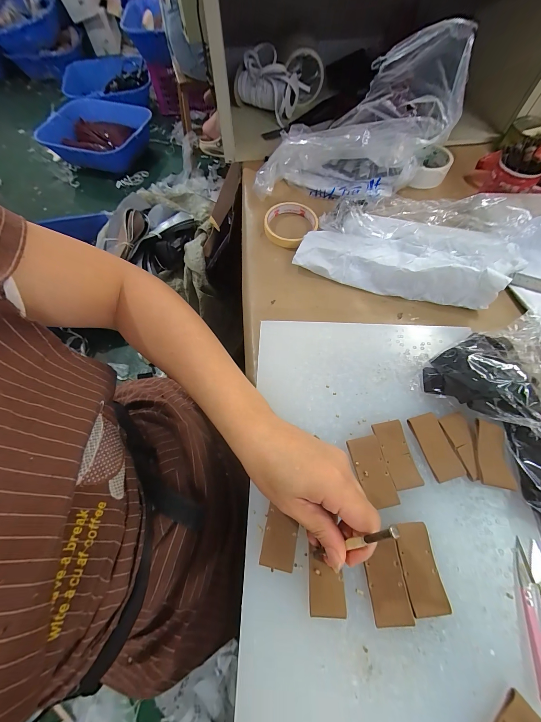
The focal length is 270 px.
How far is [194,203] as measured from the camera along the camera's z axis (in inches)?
36.24

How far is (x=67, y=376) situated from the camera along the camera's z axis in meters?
0.227

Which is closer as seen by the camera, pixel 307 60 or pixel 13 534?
pixel 13 534

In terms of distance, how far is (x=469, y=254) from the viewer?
35.7 centimetres

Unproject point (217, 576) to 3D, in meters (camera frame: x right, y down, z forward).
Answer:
(-0.065, 0.267, 0.330)

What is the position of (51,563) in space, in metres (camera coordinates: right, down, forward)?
(-0.138, 0.128, 0.168)

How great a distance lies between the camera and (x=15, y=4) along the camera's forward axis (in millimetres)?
1391

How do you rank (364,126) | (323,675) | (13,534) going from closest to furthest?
1. (13,534)
2. (323,675)
3. (364,126)

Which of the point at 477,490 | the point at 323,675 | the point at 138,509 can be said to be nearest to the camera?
the point at 323,675

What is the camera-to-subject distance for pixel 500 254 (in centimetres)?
33.2

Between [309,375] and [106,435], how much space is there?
21.4 centimetres

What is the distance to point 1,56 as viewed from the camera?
1.511 m

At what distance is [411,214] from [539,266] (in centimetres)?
19.3

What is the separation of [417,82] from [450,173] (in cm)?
25.6

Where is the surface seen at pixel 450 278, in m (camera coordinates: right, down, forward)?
(0.226, -0.104, 0.333)

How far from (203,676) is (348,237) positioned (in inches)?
40.52

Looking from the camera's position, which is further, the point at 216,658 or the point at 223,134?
the point at 216,658

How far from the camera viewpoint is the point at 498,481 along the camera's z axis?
0.236 m

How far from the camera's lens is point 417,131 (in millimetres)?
319

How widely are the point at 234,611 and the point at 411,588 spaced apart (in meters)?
0.235

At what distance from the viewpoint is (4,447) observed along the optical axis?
0.527 feet

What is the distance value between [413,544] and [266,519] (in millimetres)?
125

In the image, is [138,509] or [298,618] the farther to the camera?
[138,509]
